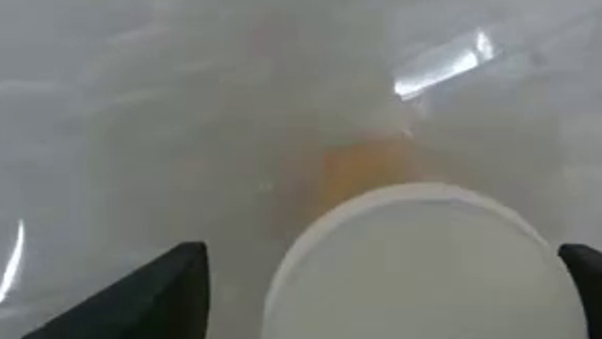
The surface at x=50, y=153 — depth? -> 16.0 cm
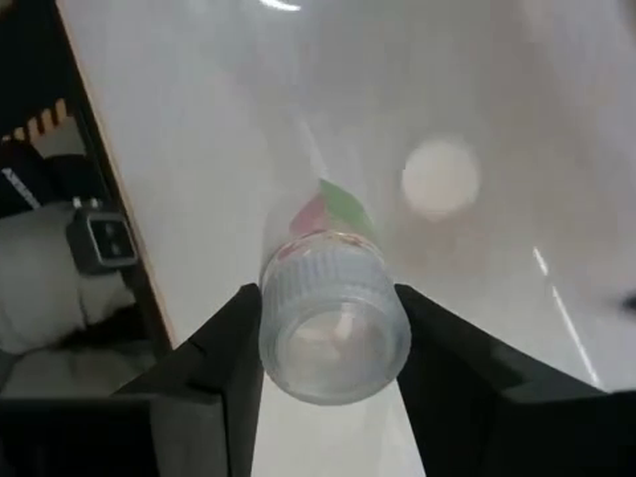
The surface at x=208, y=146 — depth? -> 36.4 cm
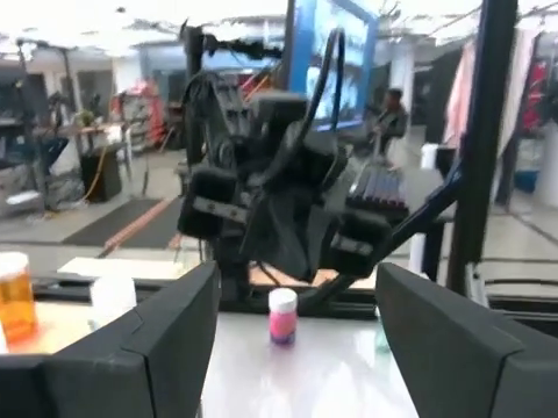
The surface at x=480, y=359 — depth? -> 6.4 cm
